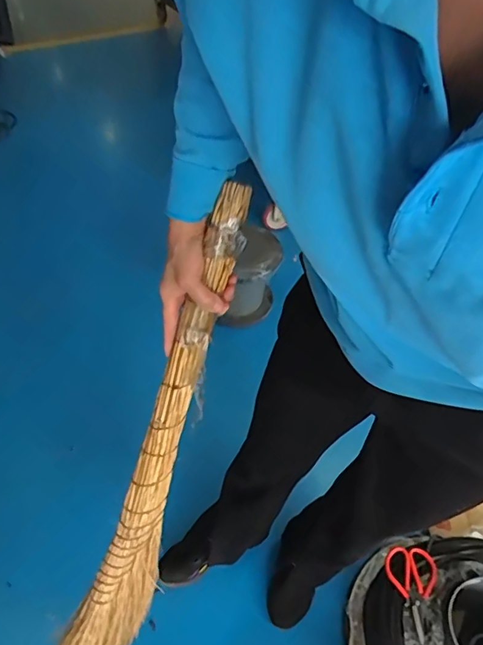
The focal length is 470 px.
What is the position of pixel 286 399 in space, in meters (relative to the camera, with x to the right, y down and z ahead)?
(0.069, 0.124, 0.744)

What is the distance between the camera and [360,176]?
0.27 m

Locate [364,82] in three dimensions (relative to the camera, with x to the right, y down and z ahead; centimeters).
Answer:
(5.6, -11.0, 23.7)

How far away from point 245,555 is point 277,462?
0.37 m

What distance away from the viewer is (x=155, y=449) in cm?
60.5

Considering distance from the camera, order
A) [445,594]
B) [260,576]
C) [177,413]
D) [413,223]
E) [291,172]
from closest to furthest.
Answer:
[413,223], [291,172], [177,413], [445,594], [260,576]

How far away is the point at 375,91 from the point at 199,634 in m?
1.09

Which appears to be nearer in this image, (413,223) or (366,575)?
(413,223)

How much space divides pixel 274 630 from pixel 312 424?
57.8cm

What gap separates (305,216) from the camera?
0.33 metres

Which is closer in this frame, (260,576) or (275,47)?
(275,47)

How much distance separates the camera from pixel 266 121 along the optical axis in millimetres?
301

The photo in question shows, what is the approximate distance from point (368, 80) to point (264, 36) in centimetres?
6.6

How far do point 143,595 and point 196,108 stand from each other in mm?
685

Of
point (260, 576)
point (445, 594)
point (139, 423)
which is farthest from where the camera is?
point (139, 423)

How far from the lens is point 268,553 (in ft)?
3.48

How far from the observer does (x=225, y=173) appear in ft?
1.76

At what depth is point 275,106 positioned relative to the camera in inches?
11.38

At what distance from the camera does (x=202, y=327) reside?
0.57 meters

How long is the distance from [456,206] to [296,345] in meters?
0.46

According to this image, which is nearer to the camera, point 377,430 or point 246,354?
point 377,430

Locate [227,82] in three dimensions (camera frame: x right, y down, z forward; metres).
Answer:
(-0.010, -0.143, 0.301)

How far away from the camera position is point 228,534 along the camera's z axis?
0.97 m
